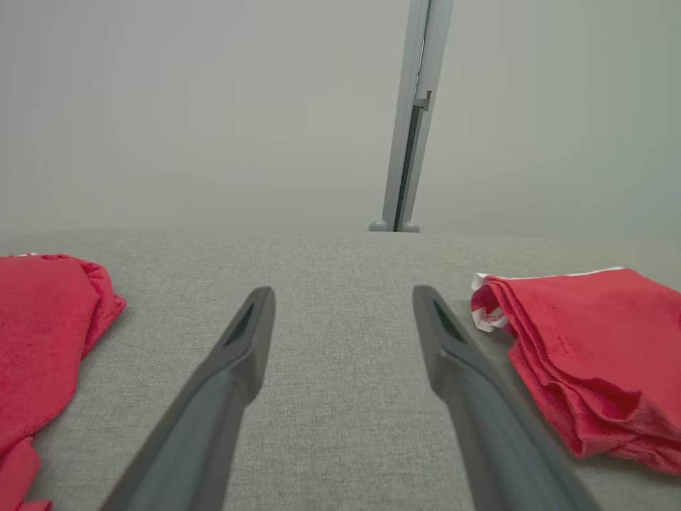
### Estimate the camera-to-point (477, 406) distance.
6.4 cm.

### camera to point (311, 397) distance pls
20.5 cm.

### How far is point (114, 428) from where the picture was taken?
18.4 cm.

